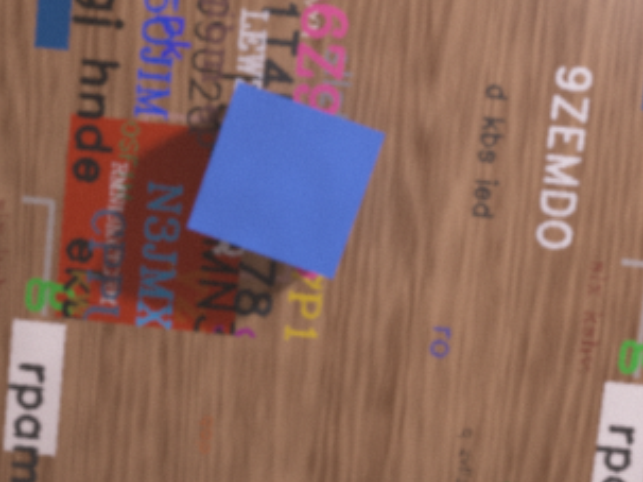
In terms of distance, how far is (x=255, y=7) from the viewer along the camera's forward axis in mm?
260

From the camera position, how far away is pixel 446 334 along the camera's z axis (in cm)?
27.3

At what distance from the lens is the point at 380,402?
0.28m

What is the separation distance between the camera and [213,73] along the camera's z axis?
0.863ft

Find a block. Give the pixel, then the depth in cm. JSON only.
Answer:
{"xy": [285, 179], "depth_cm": 22.4}

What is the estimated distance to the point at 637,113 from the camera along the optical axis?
261 millimetres

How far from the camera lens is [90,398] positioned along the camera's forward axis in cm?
27.9

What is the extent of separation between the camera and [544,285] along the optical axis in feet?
0.88
